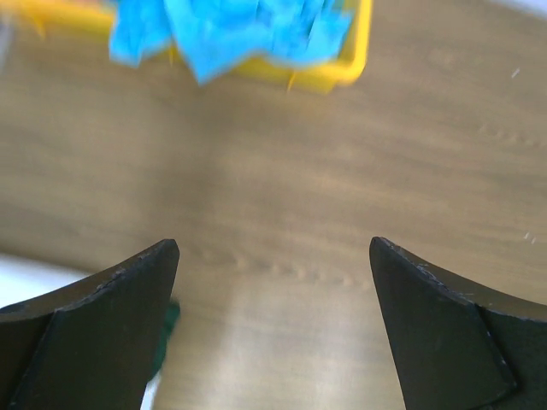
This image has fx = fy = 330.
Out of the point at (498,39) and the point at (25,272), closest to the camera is the point at (25,272).
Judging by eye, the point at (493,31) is 43.2 centimeters from the camera.
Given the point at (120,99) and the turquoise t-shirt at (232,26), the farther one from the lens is the point at (120,99).
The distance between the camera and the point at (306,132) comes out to 36.4 centimeters.
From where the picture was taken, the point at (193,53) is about 27.2 centimeters away.
